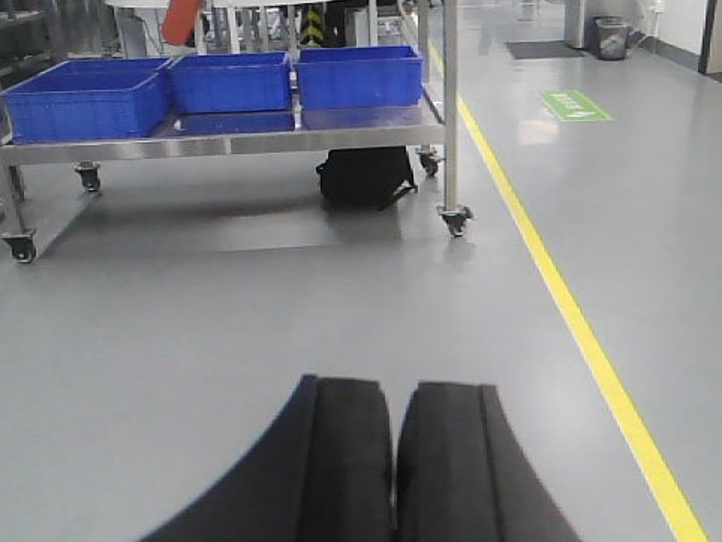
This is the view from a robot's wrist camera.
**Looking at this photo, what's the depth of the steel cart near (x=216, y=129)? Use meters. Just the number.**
2.43

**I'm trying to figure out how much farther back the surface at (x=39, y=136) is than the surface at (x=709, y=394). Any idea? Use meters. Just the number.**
0.74

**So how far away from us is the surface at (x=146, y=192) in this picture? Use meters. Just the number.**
3.04

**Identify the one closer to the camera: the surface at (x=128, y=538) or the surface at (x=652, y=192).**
surface at (x=128, y=538)

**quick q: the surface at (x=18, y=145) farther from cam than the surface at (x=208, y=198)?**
no

